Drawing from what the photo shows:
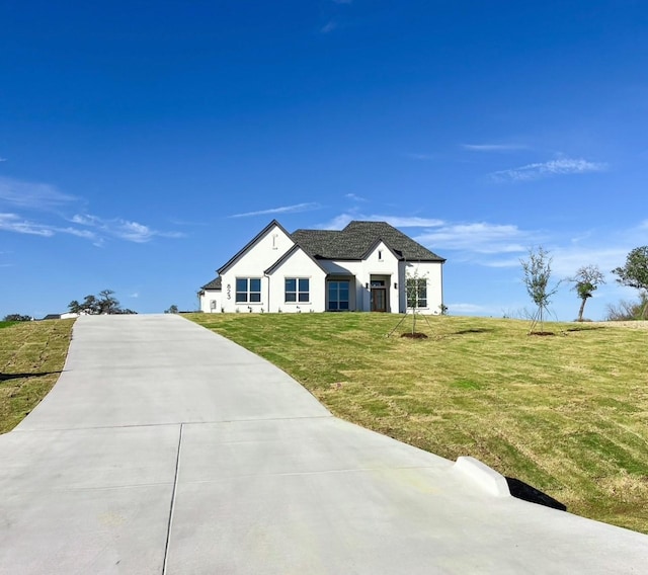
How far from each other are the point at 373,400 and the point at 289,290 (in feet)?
84.2

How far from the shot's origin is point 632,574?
3707mm

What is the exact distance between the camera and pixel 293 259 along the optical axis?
34656 mm

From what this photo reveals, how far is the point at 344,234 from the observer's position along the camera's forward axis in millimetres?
39938

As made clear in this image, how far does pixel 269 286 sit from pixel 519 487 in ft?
95.2

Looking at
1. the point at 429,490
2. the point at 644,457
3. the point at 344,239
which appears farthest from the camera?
the point at 344,239

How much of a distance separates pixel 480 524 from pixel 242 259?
31275mm

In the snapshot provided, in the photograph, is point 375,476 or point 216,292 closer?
point 375,476

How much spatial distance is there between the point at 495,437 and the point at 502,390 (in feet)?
9.30

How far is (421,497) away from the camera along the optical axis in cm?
516

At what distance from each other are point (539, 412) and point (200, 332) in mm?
13310

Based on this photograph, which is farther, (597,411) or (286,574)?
(597,411)

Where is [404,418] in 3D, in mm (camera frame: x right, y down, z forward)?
(1241, 2021, 8266)

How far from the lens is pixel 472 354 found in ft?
48.5

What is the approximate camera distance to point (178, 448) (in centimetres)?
668

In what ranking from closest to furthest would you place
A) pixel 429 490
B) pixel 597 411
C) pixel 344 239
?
pixel 429 490
pixel 597 411
pixel 344 239

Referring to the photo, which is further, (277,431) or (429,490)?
(277,431)

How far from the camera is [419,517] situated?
4.64 m

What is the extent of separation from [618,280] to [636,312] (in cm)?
465

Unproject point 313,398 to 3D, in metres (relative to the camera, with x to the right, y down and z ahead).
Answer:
(-0.19, 1.98, 9.55)

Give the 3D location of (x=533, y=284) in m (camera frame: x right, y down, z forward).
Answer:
(7.97, -0.10, 20.45)

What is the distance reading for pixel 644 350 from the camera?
52.4 feet

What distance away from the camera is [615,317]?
123ft
